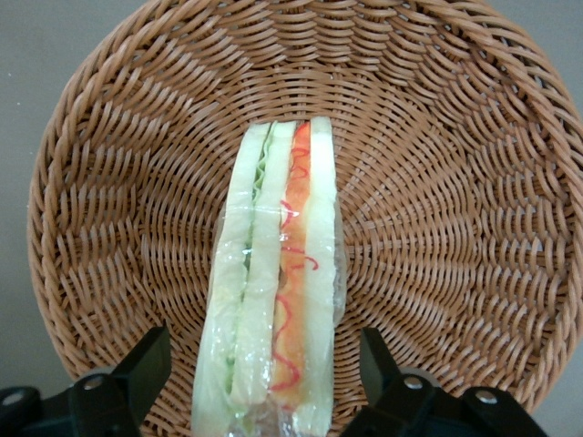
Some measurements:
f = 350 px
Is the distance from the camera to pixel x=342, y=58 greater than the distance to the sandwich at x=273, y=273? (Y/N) Y
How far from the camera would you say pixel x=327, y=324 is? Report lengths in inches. 5.2 in
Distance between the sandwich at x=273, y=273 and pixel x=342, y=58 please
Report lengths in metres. 0.132 m
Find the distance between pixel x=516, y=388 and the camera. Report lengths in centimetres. 19.1 cm
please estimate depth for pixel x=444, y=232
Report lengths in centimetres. 21.3 cm
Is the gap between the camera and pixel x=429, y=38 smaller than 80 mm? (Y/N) N
